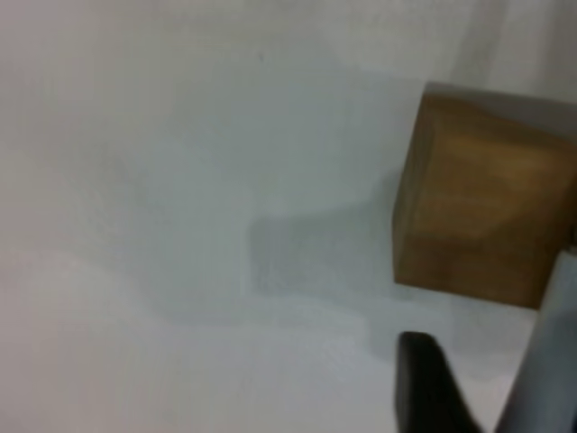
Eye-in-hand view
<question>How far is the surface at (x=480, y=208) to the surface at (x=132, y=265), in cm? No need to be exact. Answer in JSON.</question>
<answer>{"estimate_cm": 11}</answer>
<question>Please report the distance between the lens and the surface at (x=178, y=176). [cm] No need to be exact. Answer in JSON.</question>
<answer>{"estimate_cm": 15}</answer>
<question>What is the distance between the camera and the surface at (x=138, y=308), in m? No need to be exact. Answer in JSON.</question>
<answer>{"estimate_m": 0.18}</answer>
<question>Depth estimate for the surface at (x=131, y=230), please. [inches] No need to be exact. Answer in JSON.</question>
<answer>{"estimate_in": 6}</answer>
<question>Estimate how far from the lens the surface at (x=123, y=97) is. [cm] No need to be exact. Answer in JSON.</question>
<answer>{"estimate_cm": 15}</answer>
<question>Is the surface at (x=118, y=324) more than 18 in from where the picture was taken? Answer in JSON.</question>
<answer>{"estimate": false}</answer>
